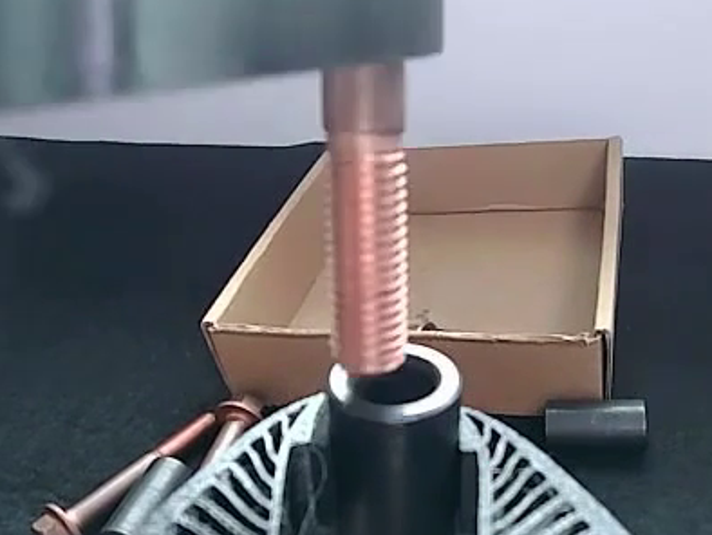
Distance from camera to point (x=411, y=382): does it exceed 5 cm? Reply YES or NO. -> YES.
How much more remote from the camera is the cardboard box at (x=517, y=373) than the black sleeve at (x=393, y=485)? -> 17.0 cm.
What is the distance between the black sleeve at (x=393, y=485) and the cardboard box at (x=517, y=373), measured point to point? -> 17.8 cm.
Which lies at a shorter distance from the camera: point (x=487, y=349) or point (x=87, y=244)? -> Point (x=487, y=349).
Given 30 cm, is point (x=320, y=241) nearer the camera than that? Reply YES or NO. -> NO.
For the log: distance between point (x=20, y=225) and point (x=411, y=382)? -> 46.3 cm.
